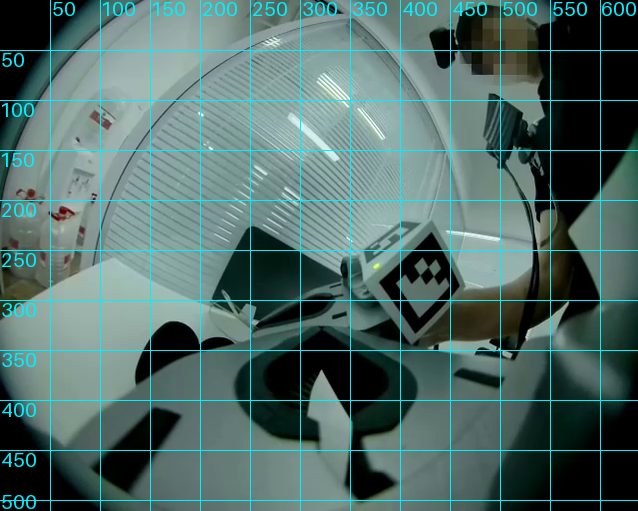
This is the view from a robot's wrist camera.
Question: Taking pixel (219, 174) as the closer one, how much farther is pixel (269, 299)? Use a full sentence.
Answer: Seen from the camera, pixel (269, 299) lies further off than pixel (219, 174) by about 3.8 in.

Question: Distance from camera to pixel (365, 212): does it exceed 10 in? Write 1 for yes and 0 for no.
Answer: 1

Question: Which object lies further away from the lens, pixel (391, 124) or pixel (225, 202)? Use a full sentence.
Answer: Between pixel (391, 124) and pixel (225, 202), the greater distance from the camera belongs to pixel (391, 124).

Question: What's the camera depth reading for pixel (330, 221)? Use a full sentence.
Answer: By my estimate, pixel (330, 221) is 19.4 in from the camera.

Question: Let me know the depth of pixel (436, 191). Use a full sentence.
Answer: From where the picture was taken, pixel (436, 191) is about 34.8 in away.

